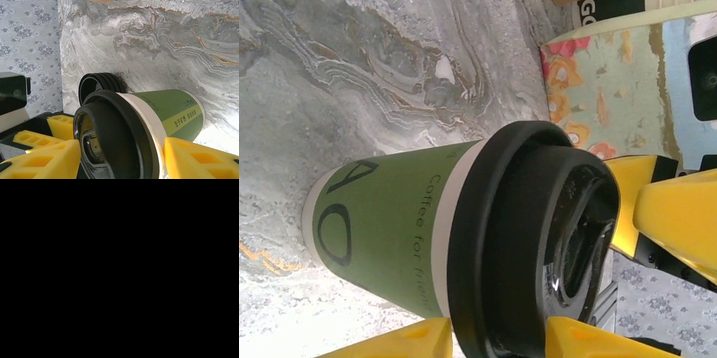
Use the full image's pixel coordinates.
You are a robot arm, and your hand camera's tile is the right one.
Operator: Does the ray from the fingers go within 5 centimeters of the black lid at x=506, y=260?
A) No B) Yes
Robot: B
